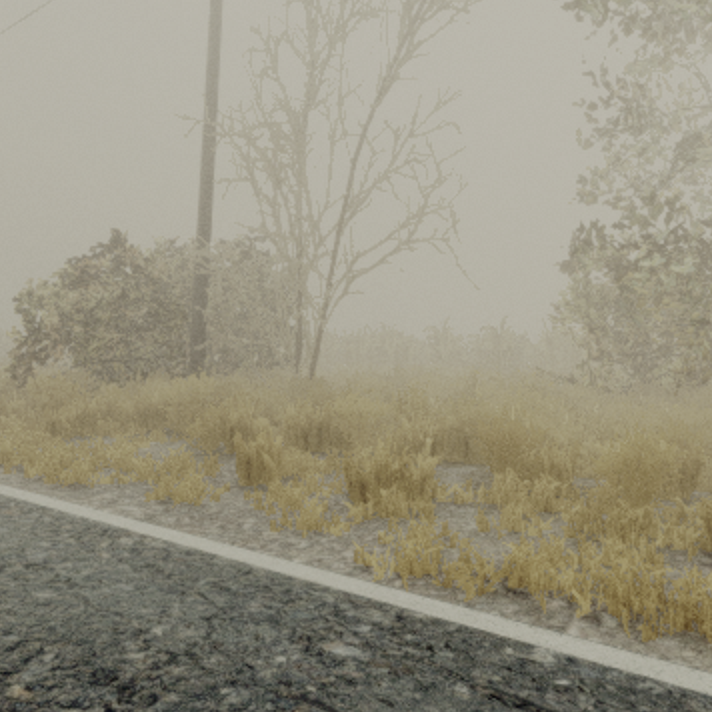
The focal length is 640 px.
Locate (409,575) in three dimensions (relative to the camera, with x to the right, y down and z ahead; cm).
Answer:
(23, 96, 290)

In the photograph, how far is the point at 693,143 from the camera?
10.3 m

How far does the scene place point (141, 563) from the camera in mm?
2602

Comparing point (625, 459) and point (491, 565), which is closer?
point (491, 565)

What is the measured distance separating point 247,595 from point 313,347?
9.92m

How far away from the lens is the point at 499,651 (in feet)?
6.35

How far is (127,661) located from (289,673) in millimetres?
437

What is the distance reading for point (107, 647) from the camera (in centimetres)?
182

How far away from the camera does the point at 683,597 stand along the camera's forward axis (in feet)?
7.92

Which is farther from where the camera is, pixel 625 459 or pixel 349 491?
pixel 349 491

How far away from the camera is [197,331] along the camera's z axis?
11.7 metres

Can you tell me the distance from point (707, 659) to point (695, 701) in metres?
0.61

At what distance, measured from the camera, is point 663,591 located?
8.65 feet

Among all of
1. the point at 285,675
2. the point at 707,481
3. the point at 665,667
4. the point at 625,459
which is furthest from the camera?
the point at 707,481

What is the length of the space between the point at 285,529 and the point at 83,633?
186 centimetres

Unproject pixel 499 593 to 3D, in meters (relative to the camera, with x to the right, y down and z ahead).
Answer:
(0.59, 0.99, 2.78)

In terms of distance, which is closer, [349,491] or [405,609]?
[405,609]

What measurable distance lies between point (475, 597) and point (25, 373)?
9812 mm

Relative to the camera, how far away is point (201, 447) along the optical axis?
6614 mm

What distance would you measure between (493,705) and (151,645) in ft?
3.09

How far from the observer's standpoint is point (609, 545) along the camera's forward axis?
124 inches

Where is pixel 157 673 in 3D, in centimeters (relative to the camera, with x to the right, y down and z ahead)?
(-52, 81, 169)

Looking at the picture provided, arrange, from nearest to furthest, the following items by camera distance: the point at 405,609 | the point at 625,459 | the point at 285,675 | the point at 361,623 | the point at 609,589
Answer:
the point at 285,675
the point at 361,623
the point at 405,609
the point at 609,589
the point at 625,459
